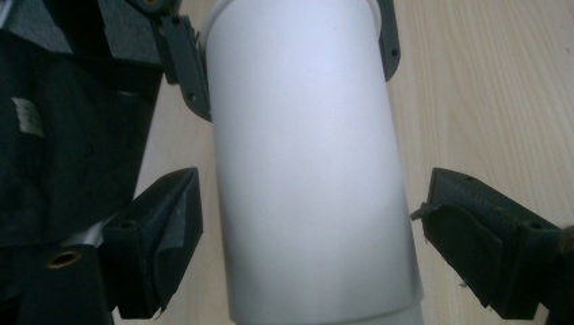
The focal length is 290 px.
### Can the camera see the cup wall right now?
Yes

